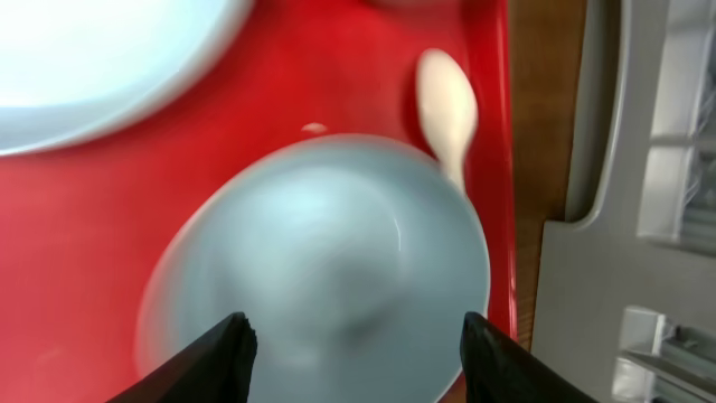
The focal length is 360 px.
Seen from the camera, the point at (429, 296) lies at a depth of 18.5 cm.
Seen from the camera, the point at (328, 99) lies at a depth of 16.3 cm.
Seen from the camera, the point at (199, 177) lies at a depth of 14.7 cm.
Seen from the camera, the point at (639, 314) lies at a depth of 19.1 cm.
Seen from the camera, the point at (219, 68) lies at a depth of 14.4 cm.
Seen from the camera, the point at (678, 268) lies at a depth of 17.3 cm.
